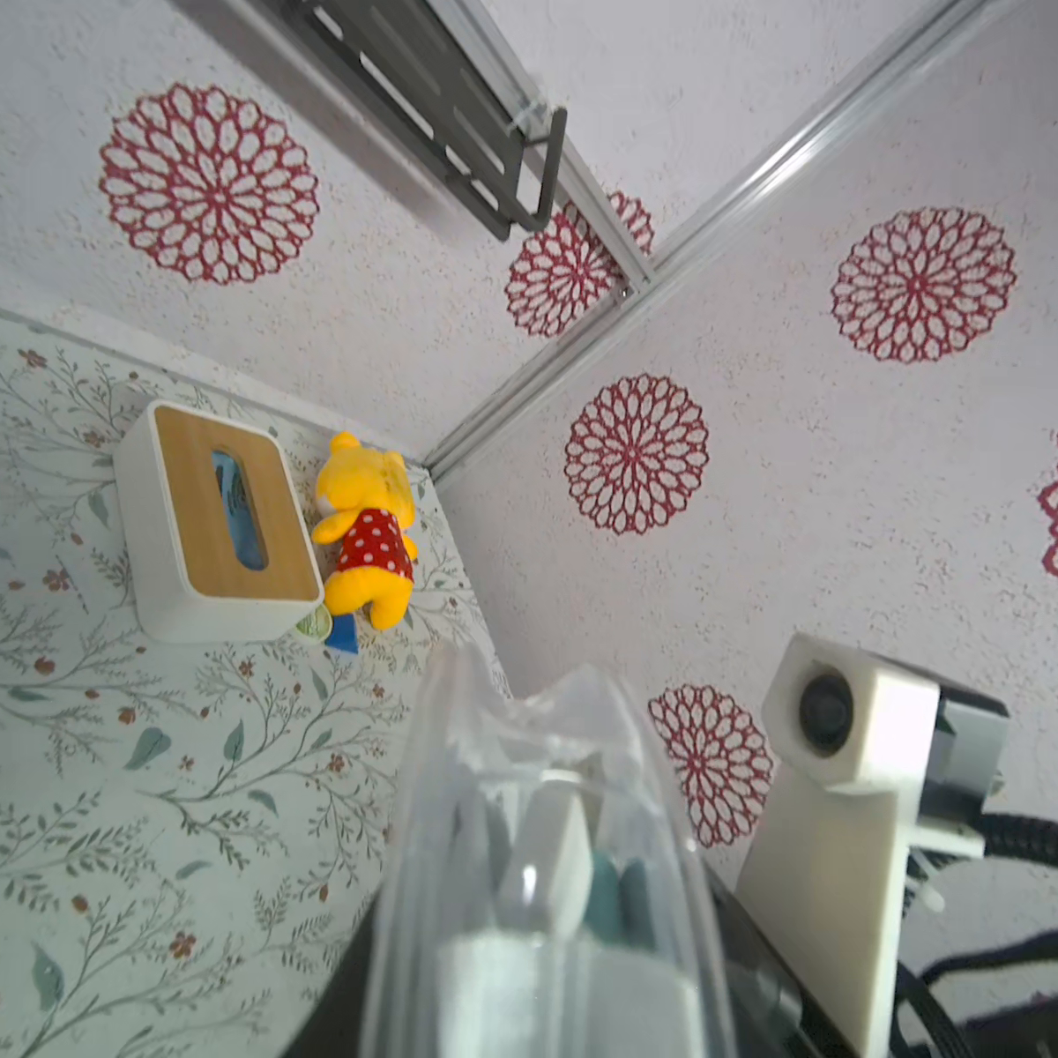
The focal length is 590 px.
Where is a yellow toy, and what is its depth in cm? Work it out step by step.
Pixel: (364, 497)
Endpoints: (359, 607), (372, 450)
Apparent size = √((372 − 359)² + (607 − 450)²) = 158 px
True size ≈ 16.6 cm
Depth = focal length × true size / apparent size = 590 × 16.6 / 158 = 62.0 cm
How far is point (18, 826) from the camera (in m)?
0.320
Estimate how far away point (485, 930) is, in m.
0.059
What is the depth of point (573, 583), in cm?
83.6
